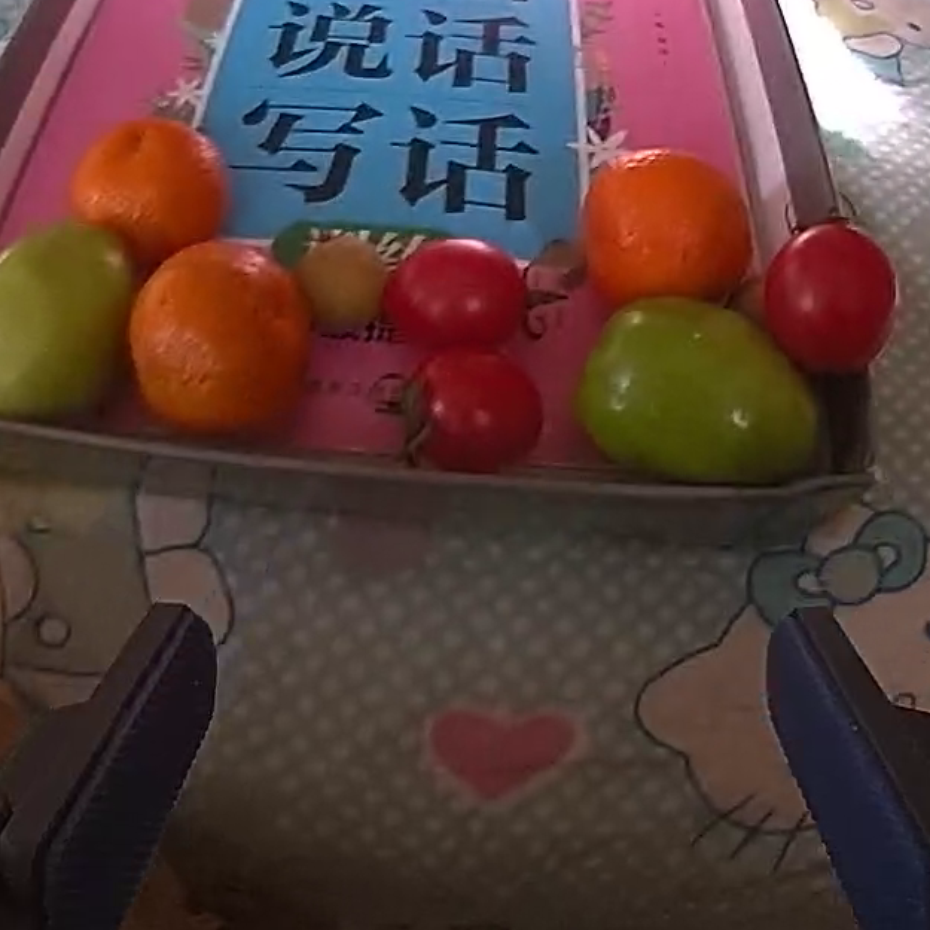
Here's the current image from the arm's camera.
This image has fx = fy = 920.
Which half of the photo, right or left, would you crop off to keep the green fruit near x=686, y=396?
left
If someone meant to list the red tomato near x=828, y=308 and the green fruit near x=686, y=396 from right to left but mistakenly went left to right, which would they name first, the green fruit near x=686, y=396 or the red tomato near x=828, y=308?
the green fruit
